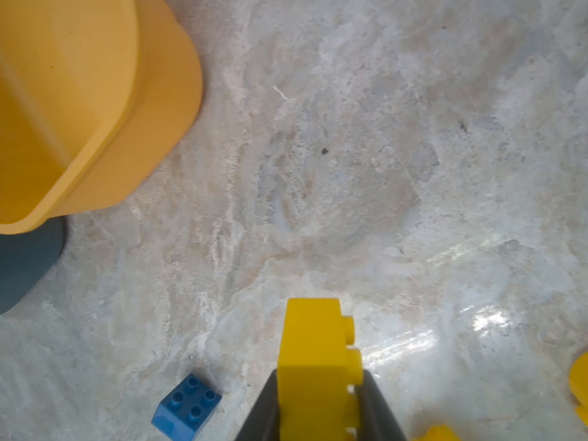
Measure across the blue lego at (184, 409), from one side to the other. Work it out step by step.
True size: about 3.2 cm
Edges: (167, 395), (203, 424)
Apparent size = sqrt((203 - 167)^2 + (424 - 395)^2) = 46 px
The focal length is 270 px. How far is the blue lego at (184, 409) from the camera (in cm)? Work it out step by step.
Distance from the camera = focal length * true size / apparent size = 270 * 3.2 / 46 = 18.8 cm
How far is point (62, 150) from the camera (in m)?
0.209
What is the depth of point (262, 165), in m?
0.181
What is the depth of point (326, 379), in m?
0.075
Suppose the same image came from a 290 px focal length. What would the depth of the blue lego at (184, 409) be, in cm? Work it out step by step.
Distance from the camera = focal length * true size / apparent size = 290 * 3.2 / 46 = 20.2 cm
